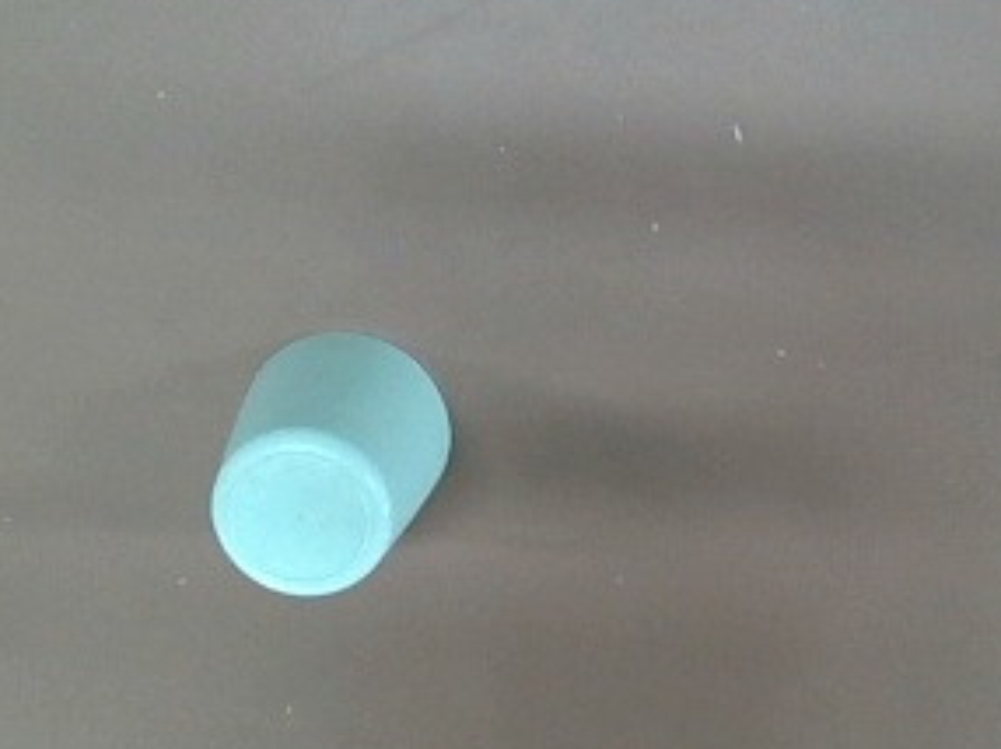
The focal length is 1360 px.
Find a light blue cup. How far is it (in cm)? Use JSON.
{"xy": [341, 439], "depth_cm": 41.8}
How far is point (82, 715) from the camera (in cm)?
54.1
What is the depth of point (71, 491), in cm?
51.1
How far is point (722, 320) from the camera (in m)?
0.484
